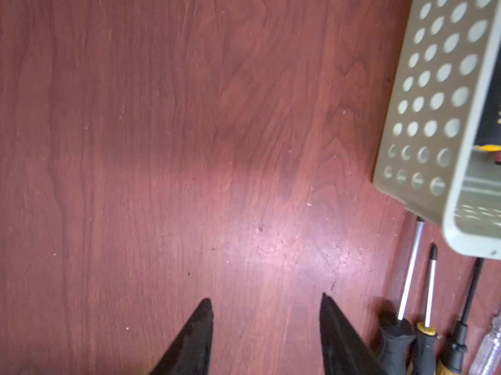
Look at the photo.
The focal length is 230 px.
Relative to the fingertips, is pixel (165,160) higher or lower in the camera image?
higher
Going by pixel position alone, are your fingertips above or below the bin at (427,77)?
below
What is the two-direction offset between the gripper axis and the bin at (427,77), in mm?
right: 97 millimeters, up: 71 millimeters
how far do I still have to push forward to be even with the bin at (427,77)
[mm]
approx. 90 millimeters
